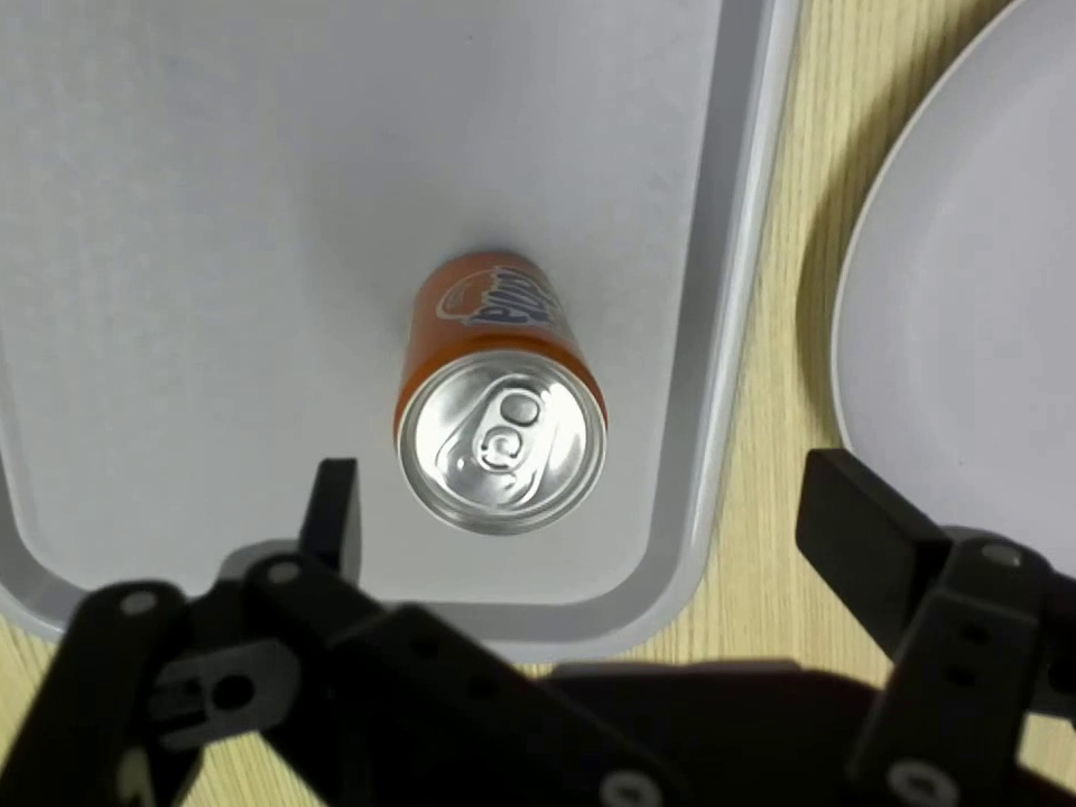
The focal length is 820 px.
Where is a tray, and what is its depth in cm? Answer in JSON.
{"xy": [177, 181], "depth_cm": 29.0}
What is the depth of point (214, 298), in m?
0.31
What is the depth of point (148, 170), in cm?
28.9
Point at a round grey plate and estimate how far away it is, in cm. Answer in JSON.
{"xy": [984, 326], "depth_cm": 30.2}
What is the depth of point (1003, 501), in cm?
32.9
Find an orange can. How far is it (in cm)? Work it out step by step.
Pixel: (501, 418)
Opposite edges: (400, 393), (600, 393)
Span in pixels = 600 − 400 = 200 px
True span ≈ 5.0 cm
Distance = focal length × true span / span in pixels = 820 × 5.0 / 200 = 20.5 cm
